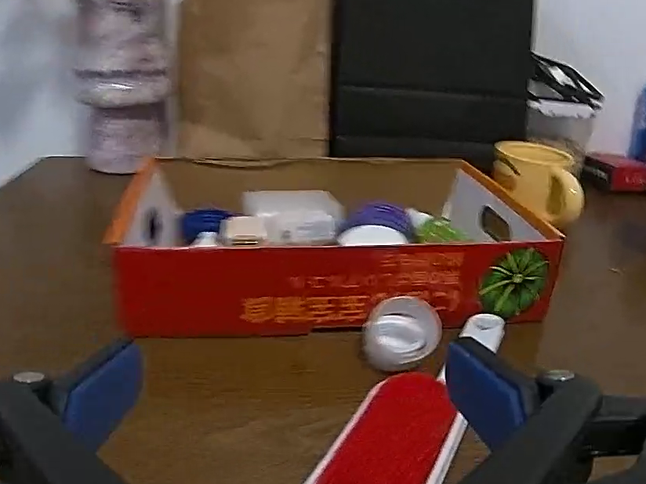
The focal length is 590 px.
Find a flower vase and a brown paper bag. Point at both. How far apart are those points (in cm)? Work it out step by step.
Flower vase: at (122, 38), depth ~ 69.1 cm
Brown paper bag: at (252, 38), depth ~ 74.9 cm
Gap in the image plane ~ 16.0 cm
Depth gap = 74.9 - 69.1 = 5.8 cm
Straight-line distance = sqrt(gap in the image plane**2 + depth gap**2) = sqrt(16.0**2 + 5.8**2) = 17.0 cm
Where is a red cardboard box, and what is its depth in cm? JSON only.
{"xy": [174, 289], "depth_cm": 38.2}
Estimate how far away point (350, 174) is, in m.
0.61
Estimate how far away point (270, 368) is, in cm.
37.1
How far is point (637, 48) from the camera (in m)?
0.80
